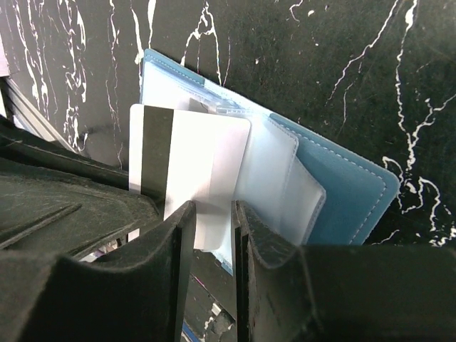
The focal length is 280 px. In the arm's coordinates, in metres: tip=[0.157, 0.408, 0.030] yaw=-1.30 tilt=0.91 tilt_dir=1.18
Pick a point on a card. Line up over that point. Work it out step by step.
Card: at (187, 153)
Where the gripper would land: (213, 205)
Offset right in the picture: about -0.006 m
Offset up in the picture: about 0.030 m
Picture right, in the arm's axes = (cos(yaw), sin(yaw)) = (cos(-1.30), sin(-1.30)) = (0.267, -0.964)
Picture up, in the arm's axes = (-sin(yaw), cos(yaw)) = (0.964, 0.267)
Move = offset right * picture right + offset up * picture up = -0.006 * (0.267, -0.964) + 0.030 * (0.964, 0.267) = (0.027, 0.014) m
Goal = tip + move = (0.157, 0.408) + (0.027, 0.014) = (0.184, 0.422) m
Distance to move = sqrt(0.027^2 + 0.014^2) = 0.030 m
Lined up before moving (within 0.02 m)? 0.030 >= 0.02, so no
